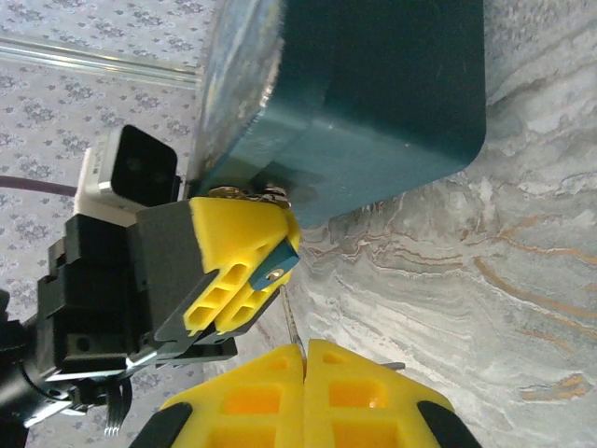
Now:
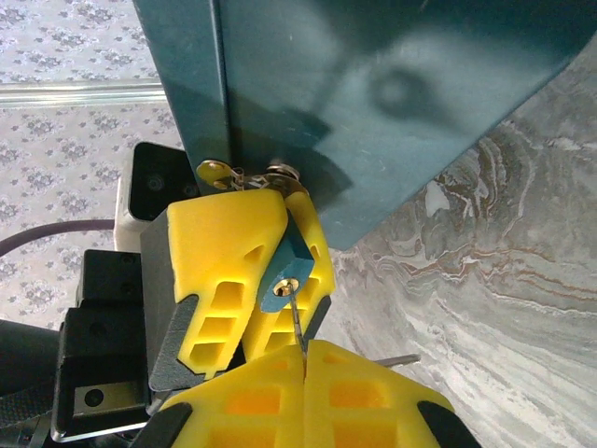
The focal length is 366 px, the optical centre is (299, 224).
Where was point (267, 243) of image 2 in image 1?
moved
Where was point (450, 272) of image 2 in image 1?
[348, 252]
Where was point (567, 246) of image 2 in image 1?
[425, 230]
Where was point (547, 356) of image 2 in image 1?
[407, 307]
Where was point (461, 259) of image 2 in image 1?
[357, 242]
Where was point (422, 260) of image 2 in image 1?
[327, 245]
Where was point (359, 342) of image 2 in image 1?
[262, 321]
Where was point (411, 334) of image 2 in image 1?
[312, 307]
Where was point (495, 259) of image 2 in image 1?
[381, 241]
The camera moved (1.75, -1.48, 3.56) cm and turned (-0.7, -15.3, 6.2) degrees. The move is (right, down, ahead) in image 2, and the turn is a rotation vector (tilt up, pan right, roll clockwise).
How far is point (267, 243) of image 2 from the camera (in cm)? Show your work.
In image 1: it moved, so can't triangulate
Depth: about 10.1 cm
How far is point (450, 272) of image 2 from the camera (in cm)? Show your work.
In image 1: (348, 252)
Lens distortion: small
Without the rotation = (348, 252) rotated by (0.7, 15.3, -6.2) degrees = (456, 238)
Disparity in y = 238 - 272 = -34 px
Pixels from centre = 238 - 224 = 14 px
Depth = (focal length * move down - pixels from centre * move ahead) / disparity = (366 * (-1.48) - 14 * 3.56) / (-34) = (-541.68 - 49.84) / (-34) = -591.52 / (-34) = 17.4 cm
